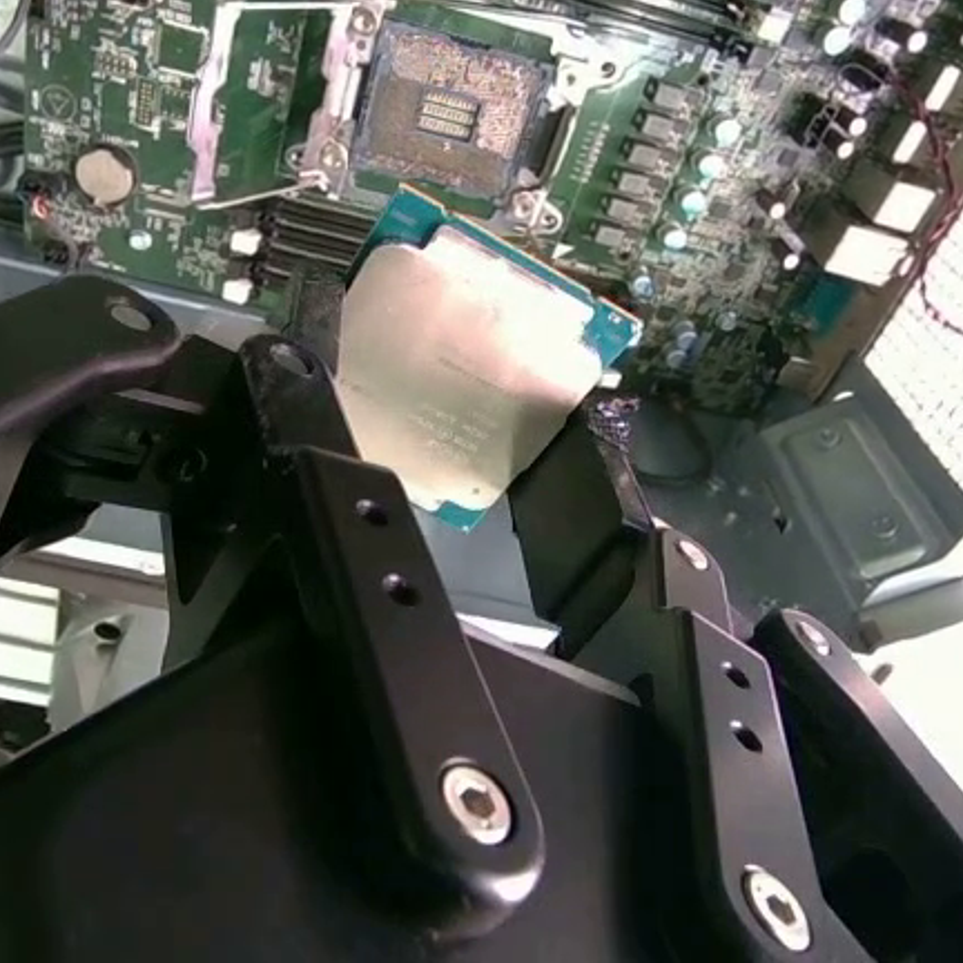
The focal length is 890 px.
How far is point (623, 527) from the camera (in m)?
0.123
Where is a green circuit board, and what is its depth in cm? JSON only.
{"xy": [703, 39], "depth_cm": 28.4}
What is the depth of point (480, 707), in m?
0.070
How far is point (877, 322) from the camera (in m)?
0.308
